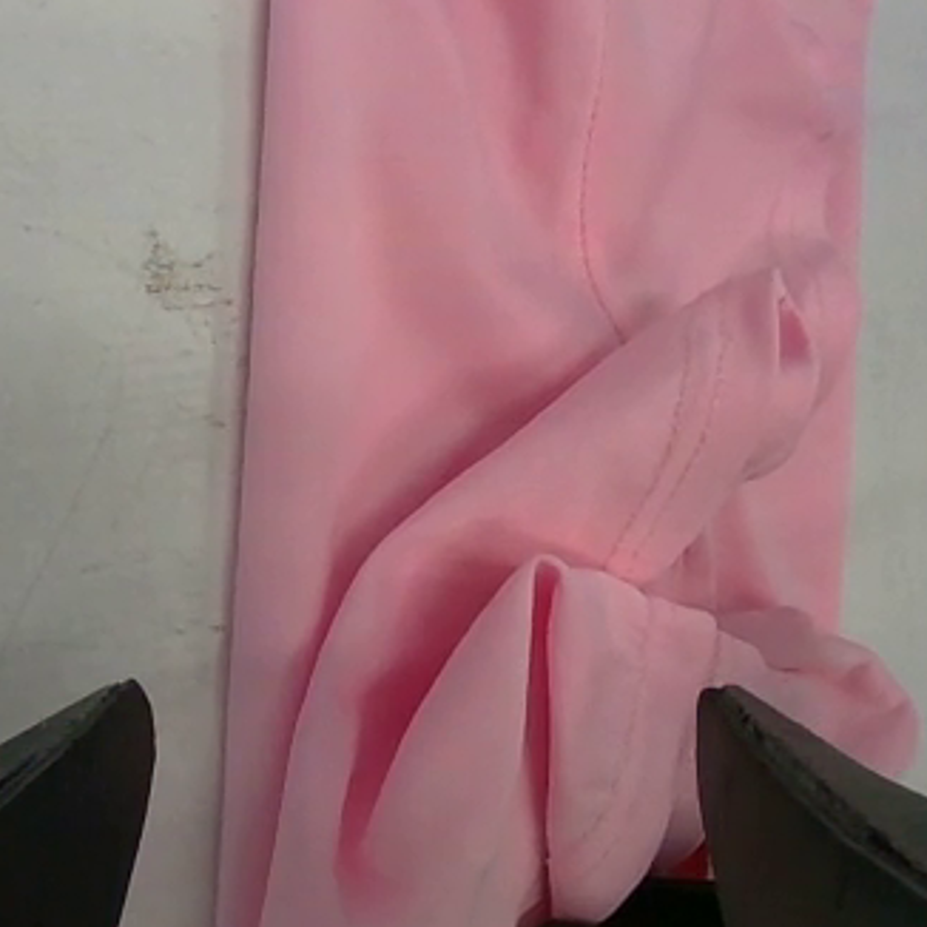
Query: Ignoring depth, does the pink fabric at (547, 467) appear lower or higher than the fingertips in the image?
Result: higher
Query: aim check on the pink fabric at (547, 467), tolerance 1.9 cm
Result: no
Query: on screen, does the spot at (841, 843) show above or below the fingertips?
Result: below
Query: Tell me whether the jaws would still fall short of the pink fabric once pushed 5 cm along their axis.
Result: yes
